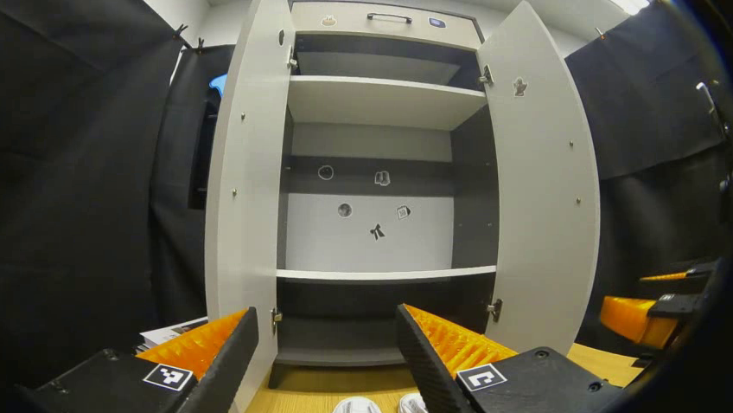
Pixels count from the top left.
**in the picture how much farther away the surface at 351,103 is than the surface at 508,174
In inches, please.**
About 4.9 inches

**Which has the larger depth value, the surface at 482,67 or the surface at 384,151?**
The surface at 384,151

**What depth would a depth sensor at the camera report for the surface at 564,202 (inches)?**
About 13.9 inches

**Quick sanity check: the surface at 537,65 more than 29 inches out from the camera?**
Nope

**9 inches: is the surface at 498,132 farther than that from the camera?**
Yep

